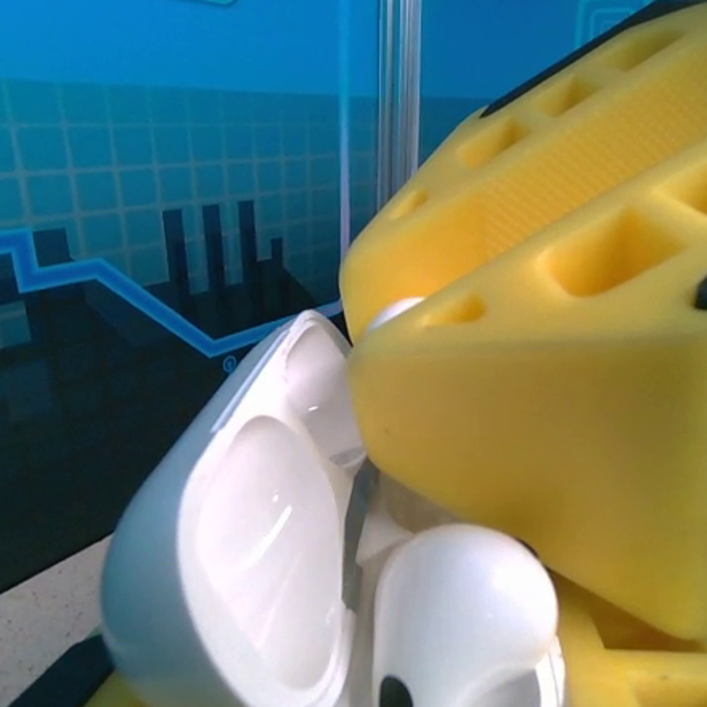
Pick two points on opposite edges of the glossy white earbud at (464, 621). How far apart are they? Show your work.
Physical span ~ 1.7 cm
Edge pixels: (375, 621), (556, 621)
Span in pixels = 556 - 375 = 181 px
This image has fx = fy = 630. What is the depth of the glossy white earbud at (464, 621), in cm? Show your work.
Depth = focal length * physical span / span in pixels = 630 * 1.7 / 181 = 5.9 cm
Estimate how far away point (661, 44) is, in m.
0.09
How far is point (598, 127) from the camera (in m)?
0.08
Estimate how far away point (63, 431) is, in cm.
53.6
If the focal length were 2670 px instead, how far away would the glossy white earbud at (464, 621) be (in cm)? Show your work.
Depth = focal length * physical span / span in pixels = 2670 * 1.7 / 181 = 25.1 cm
